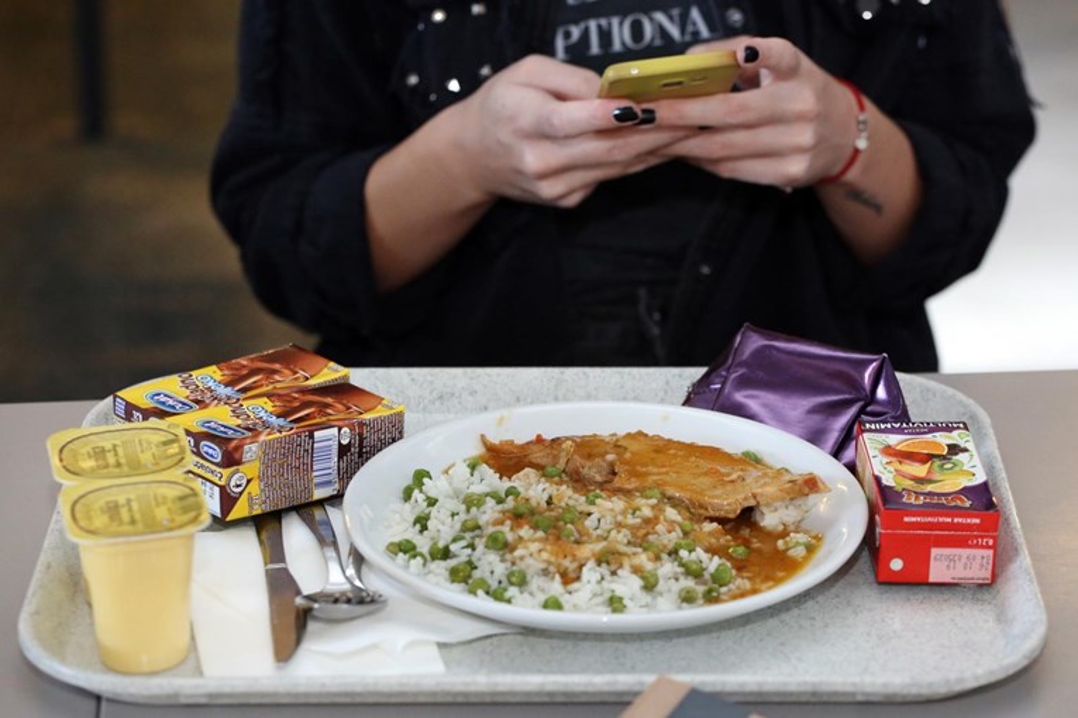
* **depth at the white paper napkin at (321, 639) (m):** 0.99
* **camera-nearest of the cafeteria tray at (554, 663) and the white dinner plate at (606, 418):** cafeteria tray
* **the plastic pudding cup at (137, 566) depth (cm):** 95
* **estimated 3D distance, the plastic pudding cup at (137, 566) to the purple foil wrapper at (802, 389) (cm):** 41
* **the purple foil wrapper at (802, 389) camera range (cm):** 119
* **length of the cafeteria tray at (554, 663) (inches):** 19
